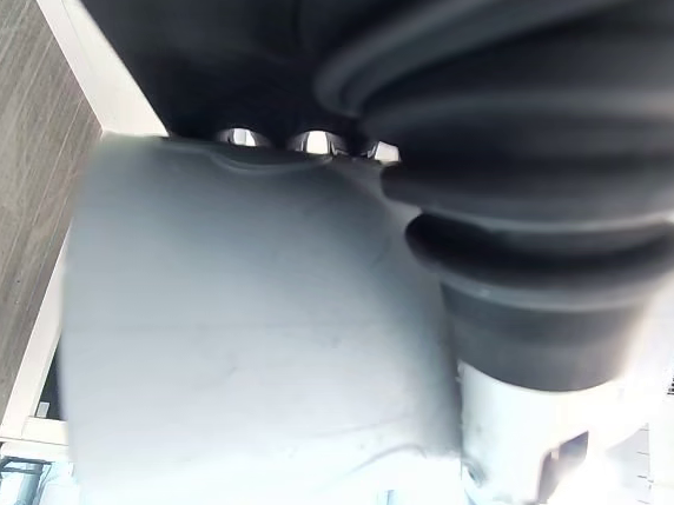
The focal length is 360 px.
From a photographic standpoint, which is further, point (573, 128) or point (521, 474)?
point (521, 474)

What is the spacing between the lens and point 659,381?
85 mm

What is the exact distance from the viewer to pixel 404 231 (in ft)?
0.240

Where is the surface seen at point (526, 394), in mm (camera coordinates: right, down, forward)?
(34, 25, 61)

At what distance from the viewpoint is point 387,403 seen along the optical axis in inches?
2.84

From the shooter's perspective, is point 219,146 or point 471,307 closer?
point 471,307

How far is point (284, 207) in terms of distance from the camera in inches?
3.09

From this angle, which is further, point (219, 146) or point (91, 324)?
point (219, 146)

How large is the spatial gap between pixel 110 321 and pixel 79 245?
17 mm

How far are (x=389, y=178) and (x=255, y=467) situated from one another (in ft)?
0.199

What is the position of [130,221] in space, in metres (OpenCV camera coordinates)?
(-0.041, -0.006, 0.073)

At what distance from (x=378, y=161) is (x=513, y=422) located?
0.220ft

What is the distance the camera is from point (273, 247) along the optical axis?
7.4 cm

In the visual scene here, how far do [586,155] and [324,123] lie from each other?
0.055 metres

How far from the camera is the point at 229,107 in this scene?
0.083 m

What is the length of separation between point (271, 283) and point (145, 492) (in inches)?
1.70

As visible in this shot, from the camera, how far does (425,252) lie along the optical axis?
0.209 ft

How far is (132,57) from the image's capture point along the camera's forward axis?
2.76 inches

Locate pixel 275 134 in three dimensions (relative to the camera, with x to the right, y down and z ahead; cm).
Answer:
(-1.5, -3.0, 9.2)

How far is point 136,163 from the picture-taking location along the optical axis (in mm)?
78
